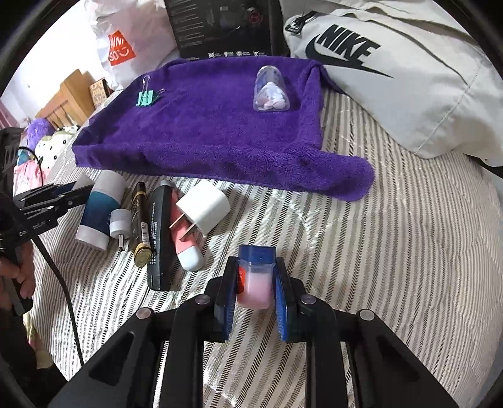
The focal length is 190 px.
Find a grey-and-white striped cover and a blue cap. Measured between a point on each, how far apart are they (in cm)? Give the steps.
Grey-and-white striped cover: at (414, 252), depth ≈ 11.6 cm
Blue cap: at (254, 254), depth ≈ 10.2 cm
Difference in the image plane ≈ 13.1 cm
Depth difference = 11.6 - 10.2 = 1.4 cm
Straight-line distance = √(difference in the image plane² + depth difference²) = √(13.1² + 1.4²) = 13.2 cm
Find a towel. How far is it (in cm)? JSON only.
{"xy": [203, 129], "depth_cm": 19.0}
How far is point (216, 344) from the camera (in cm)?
10.5
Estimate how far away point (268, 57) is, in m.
0.209
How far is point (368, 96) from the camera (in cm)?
16.3
